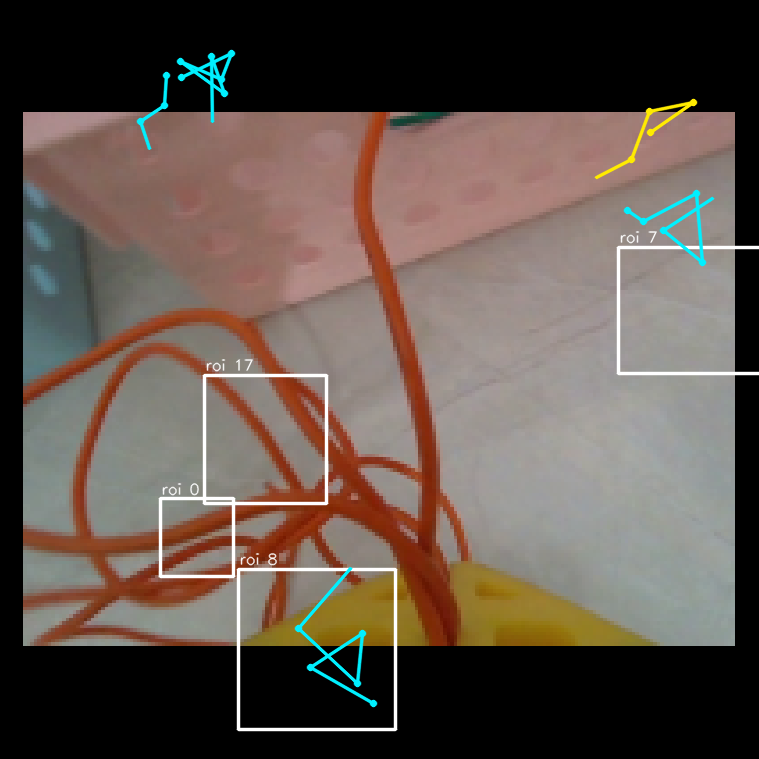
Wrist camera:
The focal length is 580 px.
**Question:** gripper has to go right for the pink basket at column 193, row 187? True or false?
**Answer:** False

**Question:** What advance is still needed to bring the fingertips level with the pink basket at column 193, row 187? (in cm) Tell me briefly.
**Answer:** Something like 4 cm.

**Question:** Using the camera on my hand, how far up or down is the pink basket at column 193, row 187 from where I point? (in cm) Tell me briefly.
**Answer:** 6 cm up in the tool frame.

